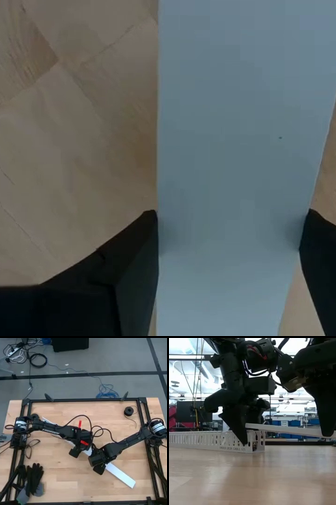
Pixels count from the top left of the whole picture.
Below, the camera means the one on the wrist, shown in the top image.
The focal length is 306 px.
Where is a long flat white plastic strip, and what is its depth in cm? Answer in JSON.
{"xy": [251, 140], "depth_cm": 8.6}
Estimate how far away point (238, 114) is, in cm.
8.4
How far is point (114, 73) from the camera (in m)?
0.138
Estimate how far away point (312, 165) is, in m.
0.089
